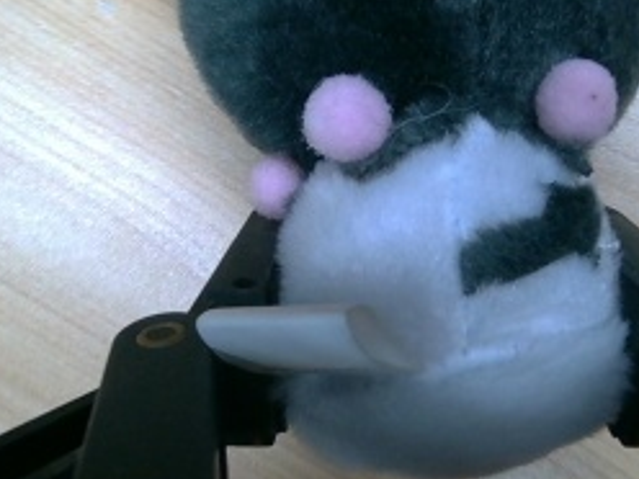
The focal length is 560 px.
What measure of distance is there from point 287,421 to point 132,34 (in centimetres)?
8.5

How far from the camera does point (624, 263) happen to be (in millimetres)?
75

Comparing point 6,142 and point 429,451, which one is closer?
point 429,451

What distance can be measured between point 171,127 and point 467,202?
0.077m

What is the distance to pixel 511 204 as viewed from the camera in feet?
0.209

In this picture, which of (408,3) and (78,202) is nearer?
(408,3)

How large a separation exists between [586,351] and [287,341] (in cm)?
3.7

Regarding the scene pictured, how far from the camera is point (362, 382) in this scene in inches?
2.75

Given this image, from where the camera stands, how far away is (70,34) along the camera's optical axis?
12.1 centimetres

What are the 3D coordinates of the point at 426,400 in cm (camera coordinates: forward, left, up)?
(6.6, -1.3, -1.9)

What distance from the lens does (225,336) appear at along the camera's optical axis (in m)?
0.071

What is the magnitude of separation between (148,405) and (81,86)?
3.30 inches

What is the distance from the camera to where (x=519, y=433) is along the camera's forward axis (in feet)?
0.216

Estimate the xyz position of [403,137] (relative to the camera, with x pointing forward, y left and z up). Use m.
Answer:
(0.066, -0.010, 0.012)

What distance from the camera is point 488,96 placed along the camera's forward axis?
64 millimetres

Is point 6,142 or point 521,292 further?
point 6,142

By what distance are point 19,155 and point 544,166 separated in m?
0.109

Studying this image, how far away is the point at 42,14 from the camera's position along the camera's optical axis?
0.396 ft

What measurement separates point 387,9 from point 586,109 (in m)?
0.026

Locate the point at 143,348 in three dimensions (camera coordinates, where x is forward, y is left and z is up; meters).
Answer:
(0.071, 0.021, -0.013)

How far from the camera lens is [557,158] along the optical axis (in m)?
0.066
